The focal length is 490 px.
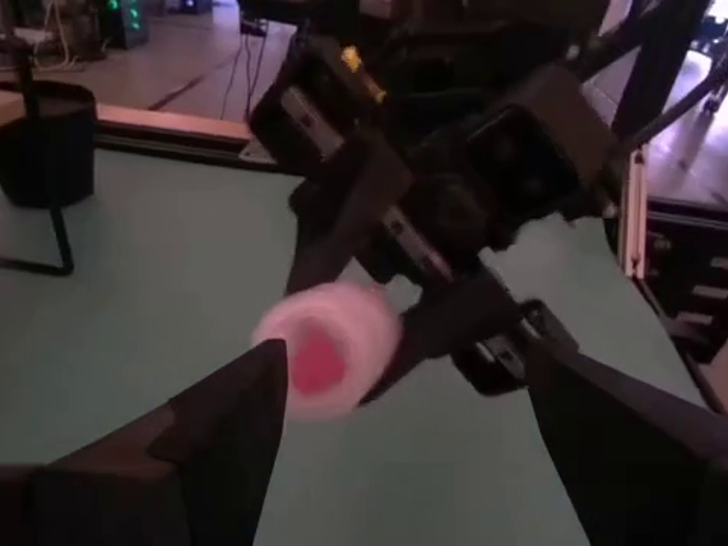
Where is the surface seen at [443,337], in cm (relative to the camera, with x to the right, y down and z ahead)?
(3.0, 2.5, 18.8)

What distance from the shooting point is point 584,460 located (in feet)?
0.27

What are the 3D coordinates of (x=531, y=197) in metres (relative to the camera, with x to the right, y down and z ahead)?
(0.068, -0.031, 0.200)

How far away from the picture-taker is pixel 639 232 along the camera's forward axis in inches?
20.77

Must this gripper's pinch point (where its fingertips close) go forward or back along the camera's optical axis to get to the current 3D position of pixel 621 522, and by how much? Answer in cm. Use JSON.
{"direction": "back", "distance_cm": 3.6}

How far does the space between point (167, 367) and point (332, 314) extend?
0.25 meters

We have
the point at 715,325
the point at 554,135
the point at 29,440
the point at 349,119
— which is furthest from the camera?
the point at 715,325

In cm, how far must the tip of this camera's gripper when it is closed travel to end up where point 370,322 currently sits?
3.2

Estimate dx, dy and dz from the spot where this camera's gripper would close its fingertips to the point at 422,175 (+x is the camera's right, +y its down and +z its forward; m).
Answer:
(0.014, -0.061, 0.098)

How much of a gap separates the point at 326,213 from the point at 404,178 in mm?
38

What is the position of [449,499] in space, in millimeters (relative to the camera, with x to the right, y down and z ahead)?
(49, 130, 279)

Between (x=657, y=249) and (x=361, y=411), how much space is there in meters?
0.48

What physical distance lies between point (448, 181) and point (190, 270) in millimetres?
292

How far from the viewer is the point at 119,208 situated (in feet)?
1.64

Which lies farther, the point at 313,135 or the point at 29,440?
the point at 29,440

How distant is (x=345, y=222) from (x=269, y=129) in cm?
7.0

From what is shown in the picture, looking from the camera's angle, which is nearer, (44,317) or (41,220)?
(44,317)

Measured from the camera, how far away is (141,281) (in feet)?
1.34

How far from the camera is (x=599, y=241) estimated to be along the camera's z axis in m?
0.55

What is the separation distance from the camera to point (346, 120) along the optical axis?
0.666ft

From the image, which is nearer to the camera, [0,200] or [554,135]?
[554,135]

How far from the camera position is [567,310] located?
0.44 metres

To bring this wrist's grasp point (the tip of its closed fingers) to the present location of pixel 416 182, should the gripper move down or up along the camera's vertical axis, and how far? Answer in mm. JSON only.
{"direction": "up", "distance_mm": 58}

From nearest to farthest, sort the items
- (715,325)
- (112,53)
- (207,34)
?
1. (715,325)
2. (112,53)
3. (207,34)

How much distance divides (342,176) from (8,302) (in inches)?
12.67

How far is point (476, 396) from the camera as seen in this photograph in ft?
1.14

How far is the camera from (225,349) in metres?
0.36
